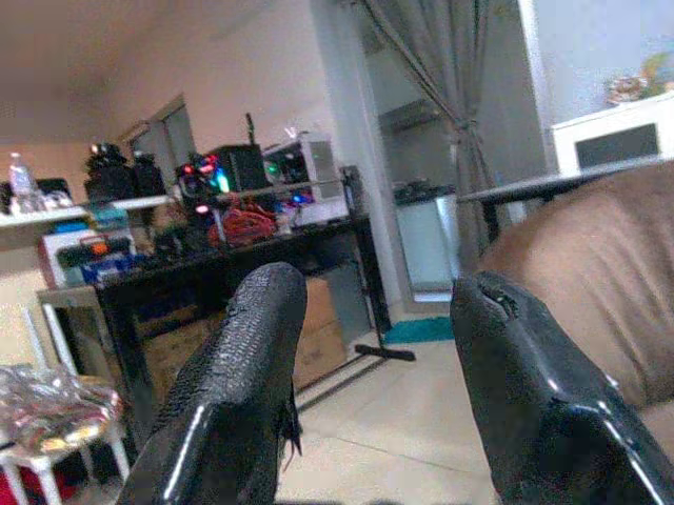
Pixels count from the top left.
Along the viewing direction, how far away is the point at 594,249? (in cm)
about 70.4 centimeters
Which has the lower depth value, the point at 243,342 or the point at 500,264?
the point at 243,342
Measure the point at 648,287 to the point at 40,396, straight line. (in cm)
about 157.8 centimeters
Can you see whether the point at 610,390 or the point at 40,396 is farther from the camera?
the point at 40,396
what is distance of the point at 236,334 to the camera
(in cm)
about 6.8 centimeters
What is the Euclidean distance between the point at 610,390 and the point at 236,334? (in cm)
about 5.6 centimeters
